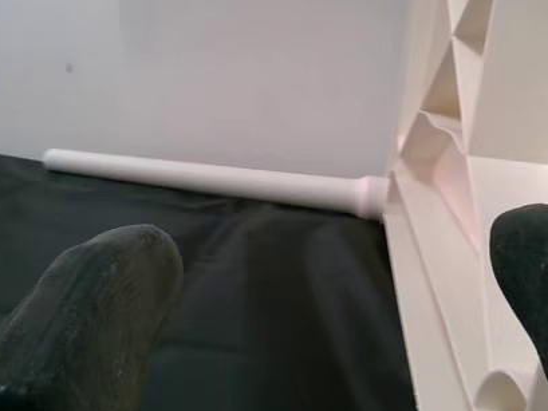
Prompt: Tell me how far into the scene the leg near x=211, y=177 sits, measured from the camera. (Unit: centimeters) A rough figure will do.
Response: I'd say 62 cm.

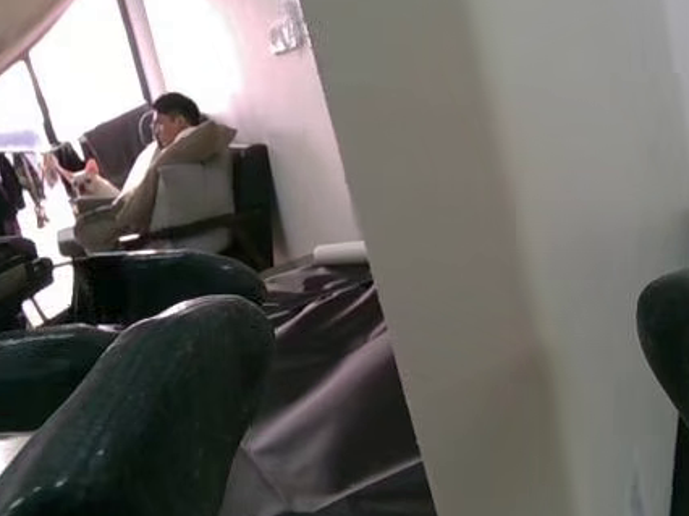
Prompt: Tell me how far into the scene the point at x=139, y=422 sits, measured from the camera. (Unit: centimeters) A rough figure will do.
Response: I'd say 7 cm.

